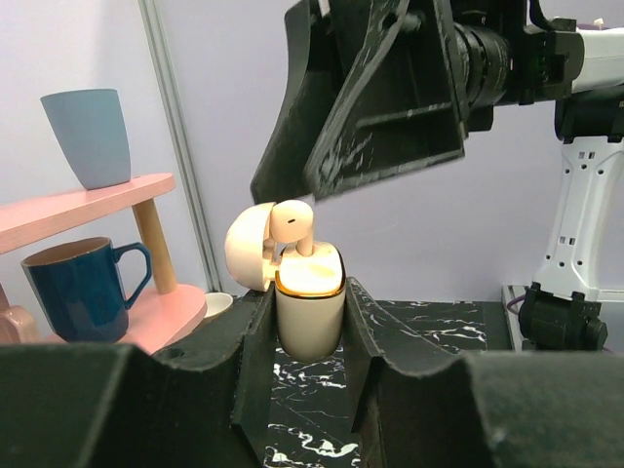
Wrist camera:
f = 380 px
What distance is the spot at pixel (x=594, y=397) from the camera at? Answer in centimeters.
Its depth is about 3.2 cm.
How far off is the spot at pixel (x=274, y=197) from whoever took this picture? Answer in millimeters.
Close to 173 mm.
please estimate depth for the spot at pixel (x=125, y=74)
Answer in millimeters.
It's about 809 mm away.
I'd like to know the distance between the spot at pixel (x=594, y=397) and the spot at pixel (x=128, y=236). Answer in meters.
That's roughly 0.893 m.
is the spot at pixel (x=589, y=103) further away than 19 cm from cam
Yes.
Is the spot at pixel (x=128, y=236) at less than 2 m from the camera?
Yes.
